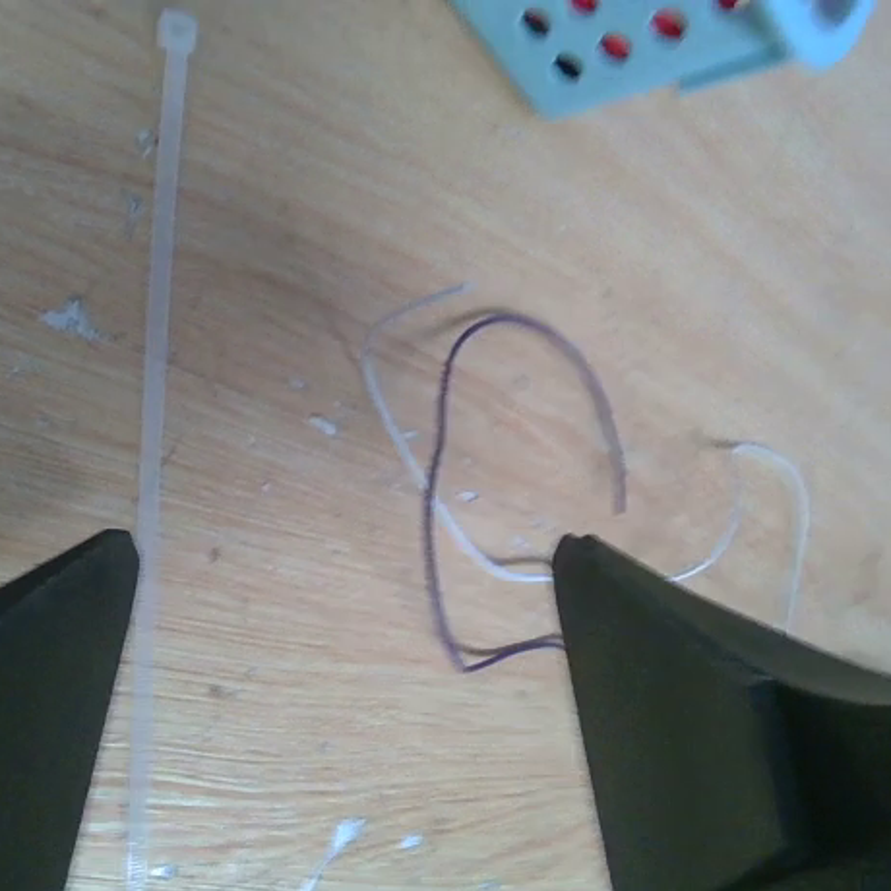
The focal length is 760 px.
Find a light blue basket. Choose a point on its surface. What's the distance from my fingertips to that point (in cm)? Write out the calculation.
Where the fingertips would meet: pixel (307, 557), depth ≈ 15.0 cm
Light blue basket: pixel (578, 57), depth ≈ 19.4 cm
Ahead = object depth − fingertip depth = 19.4 − 15.0 = 4.4 cm
Right of the fingertips ≈ 6.8 cm
Down from the fingertips ≈ -12.4 cm
Total distance = √(ahead² + right² + down²) = √(4.4² + 6.8² + (-12.4)²) = 14.8 cm
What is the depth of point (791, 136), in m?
0.294
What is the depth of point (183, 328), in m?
0.174
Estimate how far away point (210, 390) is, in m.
0.179
